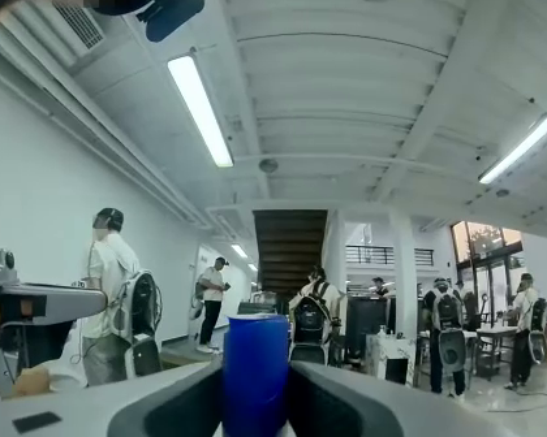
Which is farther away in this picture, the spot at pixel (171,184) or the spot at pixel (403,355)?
the spot at pixel (171,184)
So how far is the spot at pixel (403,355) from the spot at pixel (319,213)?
~2.60 metres
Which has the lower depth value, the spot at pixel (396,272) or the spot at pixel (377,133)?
the spot at pixel (377,133)
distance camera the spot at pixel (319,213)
~3.65 metres
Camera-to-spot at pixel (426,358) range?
~2.16 metres
